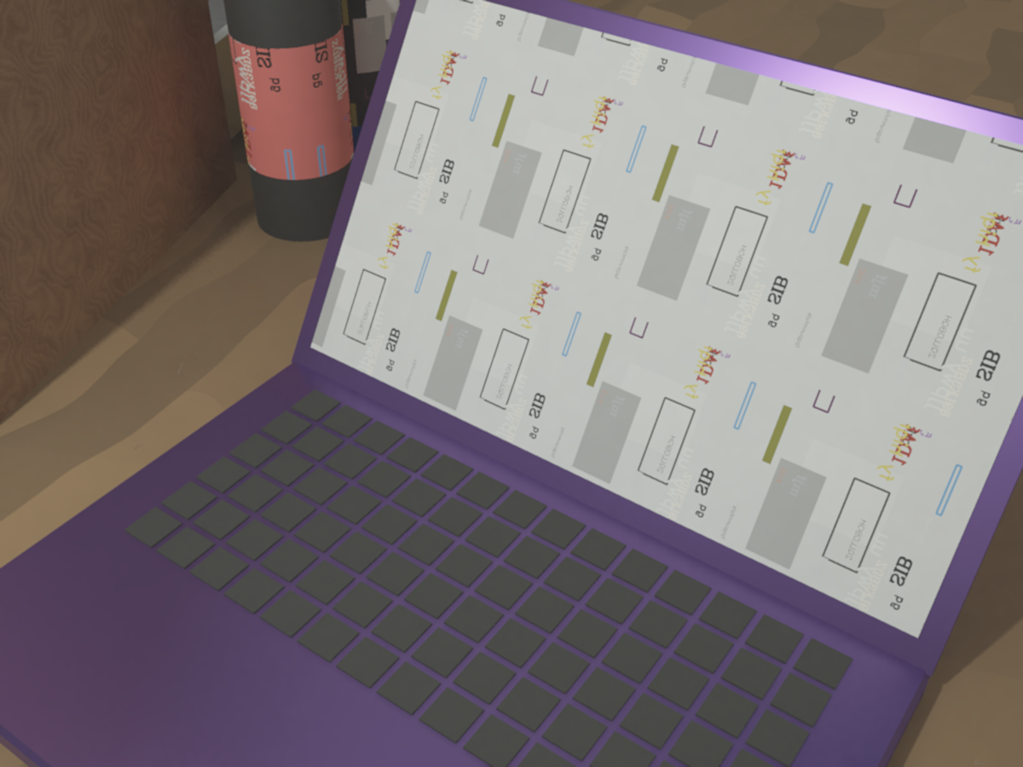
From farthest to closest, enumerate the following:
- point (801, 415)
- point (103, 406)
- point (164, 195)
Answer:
point (164, 195) > point (103, 406) > point (801, 415)

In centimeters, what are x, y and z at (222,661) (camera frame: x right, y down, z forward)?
(-10.3, 10.0, 40.7)

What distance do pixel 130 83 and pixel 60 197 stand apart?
0.257ft

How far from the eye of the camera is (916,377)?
0.406 metres

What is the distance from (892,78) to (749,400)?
0.499 meters

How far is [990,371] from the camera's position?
0.395m

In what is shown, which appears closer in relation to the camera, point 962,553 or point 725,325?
point 962,553

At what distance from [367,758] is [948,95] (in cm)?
65.6

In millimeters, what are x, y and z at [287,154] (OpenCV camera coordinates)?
(-122, -125, 618)

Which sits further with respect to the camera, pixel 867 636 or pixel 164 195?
pixel 164 195

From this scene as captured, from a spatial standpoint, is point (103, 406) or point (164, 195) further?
point (164, 195)

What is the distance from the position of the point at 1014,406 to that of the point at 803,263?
0.294 ft

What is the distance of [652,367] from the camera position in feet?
1.494

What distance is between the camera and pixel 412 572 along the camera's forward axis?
43.9cm

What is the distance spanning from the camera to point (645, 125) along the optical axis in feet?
1.497

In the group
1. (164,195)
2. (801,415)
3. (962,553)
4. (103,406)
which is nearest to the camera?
(962,553)

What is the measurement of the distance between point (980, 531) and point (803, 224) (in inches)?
5.02

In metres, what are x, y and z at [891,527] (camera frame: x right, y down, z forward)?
(0.138, 0.052, 0.411)

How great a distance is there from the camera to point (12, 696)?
395 mm

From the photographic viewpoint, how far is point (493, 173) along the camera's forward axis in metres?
0.491

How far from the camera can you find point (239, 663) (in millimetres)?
406

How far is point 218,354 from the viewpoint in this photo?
568 millimetres

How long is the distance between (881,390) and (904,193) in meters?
0.072
